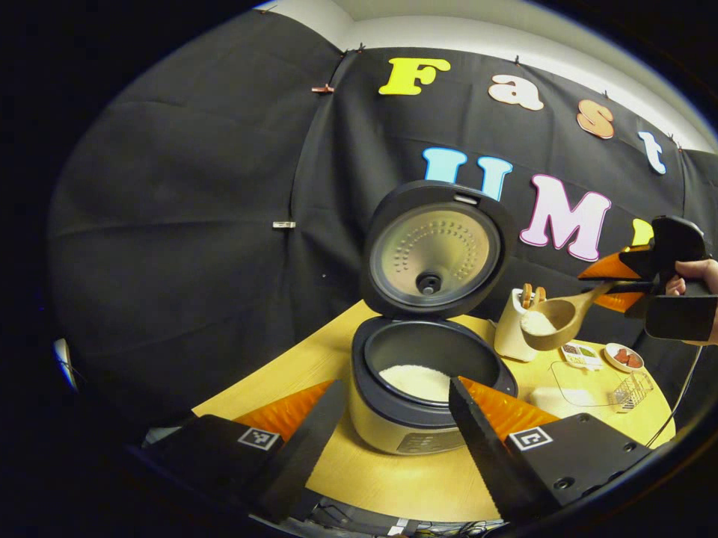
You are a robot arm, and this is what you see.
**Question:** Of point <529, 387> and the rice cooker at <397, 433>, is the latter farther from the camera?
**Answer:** No.

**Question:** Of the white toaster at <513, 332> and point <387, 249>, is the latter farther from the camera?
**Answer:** No.

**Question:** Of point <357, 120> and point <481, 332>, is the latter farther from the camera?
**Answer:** No.

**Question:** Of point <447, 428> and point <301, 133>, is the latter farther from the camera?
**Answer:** Yes.

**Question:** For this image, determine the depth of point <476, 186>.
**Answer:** 0.73 m.

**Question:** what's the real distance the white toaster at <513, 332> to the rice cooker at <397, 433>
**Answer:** 0.46 m.

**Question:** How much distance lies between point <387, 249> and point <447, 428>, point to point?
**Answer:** 0.27 m.

